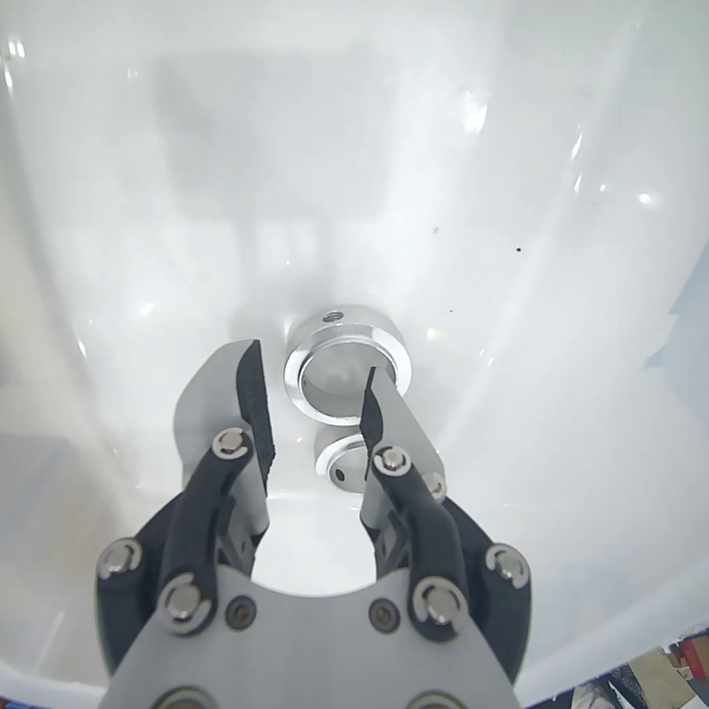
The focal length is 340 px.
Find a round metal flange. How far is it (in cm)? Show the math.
Position in the image: (334, 348)
Endpoints: (290, 398), (396, 329)
Span in the image = sqrt((396 - 290)^2 + (398 - 329)^2) = 126 px
Physical span ≈ 4.8 cm
Depth = focal length * physical span / span in the image = 340 * 4.8 / 126 = 13.0 cm
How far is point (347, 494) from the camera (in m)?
0.193
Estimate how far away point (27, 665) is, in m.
0.116
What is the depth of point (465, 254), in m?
0.117
